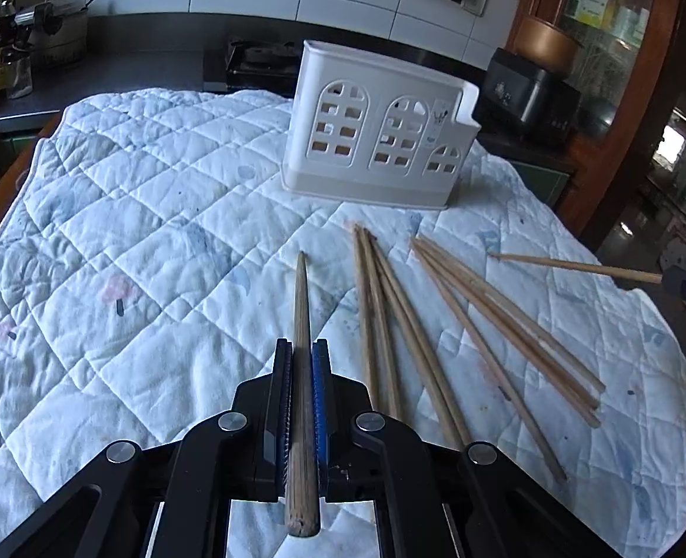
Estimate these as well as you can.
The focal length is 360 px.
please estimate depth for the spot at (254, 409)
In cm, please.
Roughly 8.1 centimeters from the viewpoint.

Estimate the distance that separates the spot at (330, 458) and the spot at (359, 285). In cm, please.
roughly 20.6 centimeters

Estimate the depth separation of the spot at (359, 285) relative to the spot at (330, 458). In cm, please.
Something like 20.3 centimeters.

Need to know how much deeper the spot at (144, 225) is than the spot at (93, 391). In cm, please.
Roughly 10.1 centimeters.

